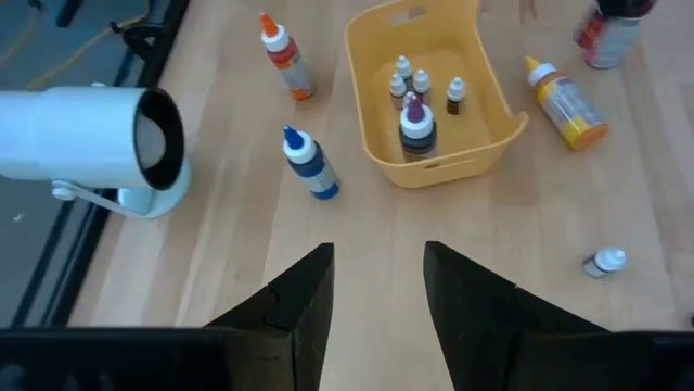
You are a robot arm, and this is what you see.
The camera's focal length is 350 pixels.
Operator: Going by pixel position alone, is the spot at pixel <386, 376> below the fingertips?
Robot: Yes.
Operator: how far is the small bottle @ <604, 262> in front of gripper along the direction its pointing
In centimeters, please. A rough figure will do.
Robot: That'd be 15 centimeters.
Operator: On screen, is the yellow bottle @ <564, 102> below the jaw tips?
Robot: No.
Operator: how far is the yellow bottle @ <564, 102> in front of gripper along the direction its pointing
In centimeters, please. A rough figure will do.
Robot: That'd be 26 centimeters.
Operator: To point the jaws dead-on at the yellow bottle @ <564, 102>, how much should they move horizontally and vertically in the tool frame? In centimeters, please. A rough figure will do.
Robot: It's 20 centimeters right and 3 centimeters up.
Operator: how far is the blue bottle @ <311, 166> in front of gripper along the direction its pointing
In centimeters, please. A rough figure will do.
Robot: That'd be 23 centimeters.
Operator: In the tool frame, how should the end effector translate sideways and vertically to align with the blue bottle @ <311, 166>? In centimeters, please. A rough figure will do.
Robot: Shift 5 centimeters left and 3 centimeters down.
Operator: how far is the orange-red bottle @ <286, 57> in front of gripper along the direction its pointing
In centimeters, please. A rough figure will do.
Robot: That'd be 33 centimeters.
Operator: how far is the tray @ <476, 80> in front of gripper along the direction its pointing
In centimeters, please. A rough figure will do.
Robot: That'd be 32 centimeters.
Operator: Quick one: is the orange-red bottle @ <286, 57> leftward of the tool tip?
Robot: Yes.
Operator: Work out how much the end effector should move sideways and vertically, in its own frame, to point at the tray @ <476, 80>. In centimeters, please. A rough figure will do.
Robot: It's 13 centimeters right and 5 centimeters up in the gripper's frame.
